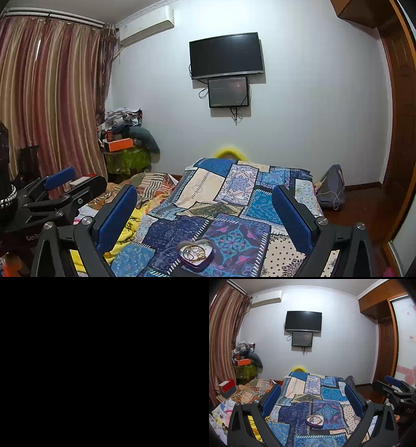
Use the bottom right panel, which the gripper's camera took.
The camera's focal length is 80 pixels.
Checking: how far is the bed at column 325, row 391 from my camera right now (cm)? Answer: Looks like 79.4 cm.
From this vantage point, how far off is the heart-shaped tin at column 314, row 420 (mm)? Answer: 330 mm, roughly.
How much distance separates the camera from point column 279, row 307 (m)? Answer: It's roughly 1.384 m from the lens.
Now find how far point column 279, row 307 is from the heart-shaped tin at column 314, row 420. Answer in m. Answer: Approximately 2.028 m.
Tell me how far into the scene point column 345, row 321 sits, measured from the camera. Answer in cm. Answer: It's 156.4 cm away.
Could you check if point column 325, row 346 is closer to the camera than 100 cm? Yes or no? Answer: No.
